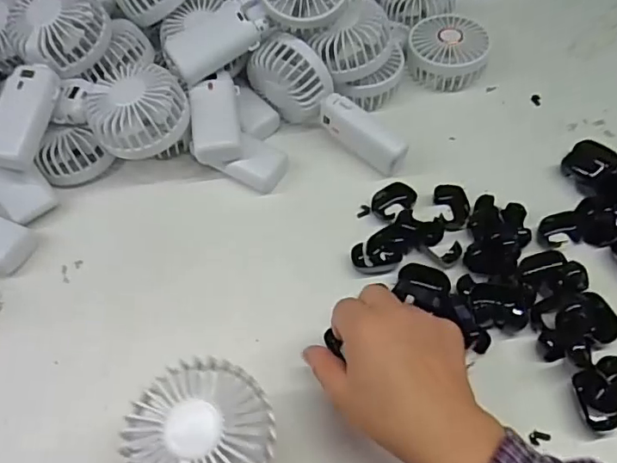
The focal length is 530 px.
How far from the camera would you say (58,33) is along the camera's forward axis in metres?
0.478

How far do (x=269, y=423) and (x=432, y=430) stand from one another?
0.093m

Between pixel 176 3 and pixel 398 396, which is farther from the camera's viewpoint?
pixel 176 3

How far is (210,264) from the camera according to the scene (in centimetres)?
48.9

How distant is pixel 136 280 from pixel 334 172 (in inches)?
8.43

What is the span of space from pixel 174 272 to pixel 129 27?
0.829ft

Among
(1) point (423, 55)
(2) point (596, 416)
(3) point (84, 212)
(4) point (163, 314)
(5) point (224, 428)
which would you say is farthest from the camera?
(1) point (423, 55)

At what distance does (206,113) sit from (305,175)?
0.112m

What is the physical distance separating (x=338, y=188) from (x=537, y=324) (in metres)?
0.214

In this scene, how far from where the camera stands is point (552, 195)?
50.3 centimetres

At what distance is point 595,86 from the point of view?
603 millimetres

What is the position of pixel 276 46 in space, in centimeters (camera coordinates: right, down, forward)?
(-3.0, -17.7, 51.1)

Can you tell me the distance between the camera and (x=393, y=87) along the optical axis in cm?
55.9

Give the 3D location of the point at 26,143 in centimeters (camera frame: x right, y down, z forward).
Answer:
(-24.1, -7.5, 45.7)

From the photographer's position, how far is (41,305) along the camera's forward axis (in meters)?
0.459

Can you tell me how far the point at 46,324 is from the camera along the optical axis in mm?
450

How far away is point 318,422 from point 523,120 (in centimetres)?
38.6

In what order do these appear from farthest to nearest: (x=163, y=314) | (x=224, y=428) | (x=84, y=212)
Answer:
(x=84, y=212), (x=163, y=314), (x=224, y=428)

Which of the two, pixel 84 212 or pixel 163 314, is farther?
pixel 84 212

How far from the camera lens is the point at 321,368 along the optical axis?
0.360 meters

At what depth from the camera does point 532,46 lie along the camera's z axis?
64.0 centimetres

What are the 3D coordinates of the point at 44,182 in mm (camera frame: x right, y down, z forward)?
(-249, -47, 503)

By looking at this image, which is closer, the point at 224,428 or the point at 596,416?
the point at 224,428
